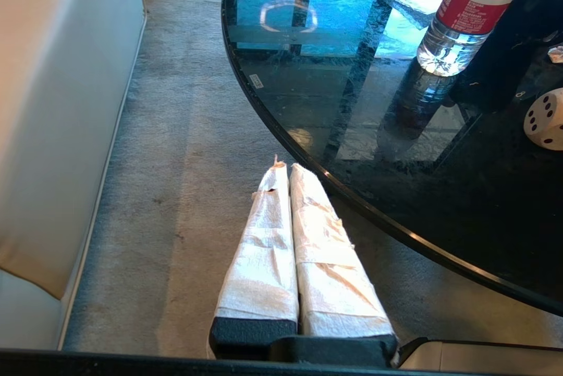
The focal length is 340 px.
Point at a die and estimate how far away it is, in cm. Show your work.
Location: (558, 114)
Endpoints: (556, 89), (556, 150)
Span in pixels = 150 - 89 = 61 px
Actual span ≈ 6.4 cm
Distance = focal length · actual span / span in pixels = 340 · 6.4 / 61 = 35.7 cm
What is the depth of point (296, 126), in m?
0.375
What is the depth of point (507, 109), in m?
0.401
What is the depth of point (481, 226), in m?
0.316
